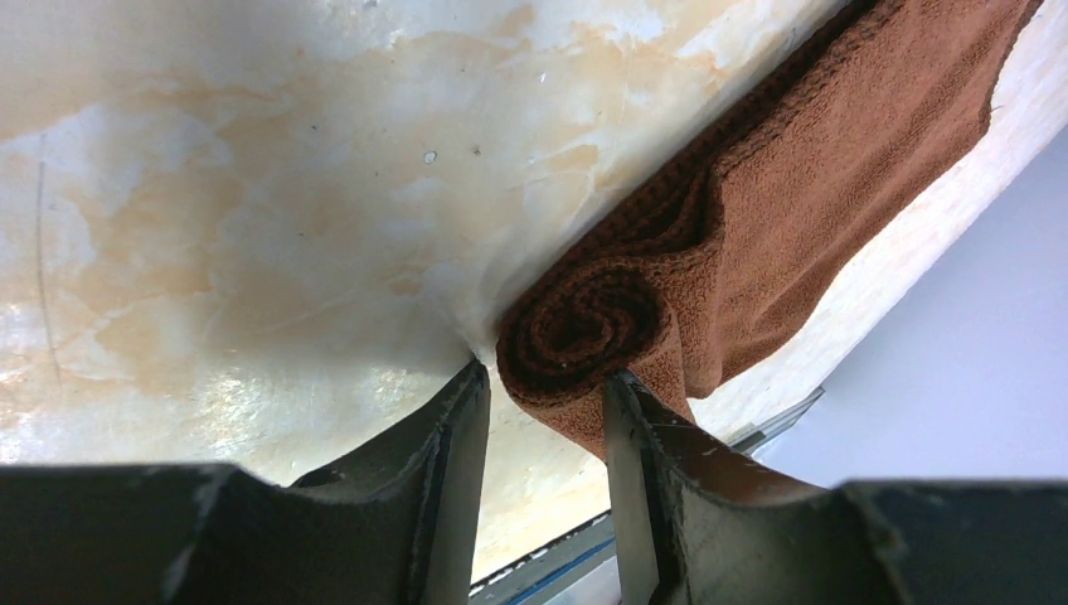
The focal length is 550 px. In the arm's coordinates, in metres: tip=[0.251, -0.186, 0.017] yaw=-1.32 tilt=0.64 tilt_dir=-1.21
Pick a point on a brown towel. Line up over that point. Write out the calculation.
Brown towel: pixel (680, 293)
Going straight down, the gripper lands at: (543, 373)
Gap right in the picture ≈ 0.039 m
Gap up in the picture ≈ 0.016 m
Picture right, in the arm's axes = (cos(yaw), sin(yaw)) = (cos(-1.32), sin(-1.32)) = (0.248, -0.969)
Picture up, in the arm's axes = (-sin(yaw), cos(yaw)) = (0.969, 0.248)
Move = gap right × picture right + gap up × picture up = 0.039 × (0.248, -0.969) + 0.016 × (0.969, 0.248) = (0.025, -0.034) m
Goal = tip + move = (0.251, -0.186) + (0.025, -0.034) = (0.276, -0.220) m
Distance to move = √(0.025² + (-0.034)²) = 0.042 m
Lined up before moving (within 0.02 m)? 0.042 ≥ 0.02, so no
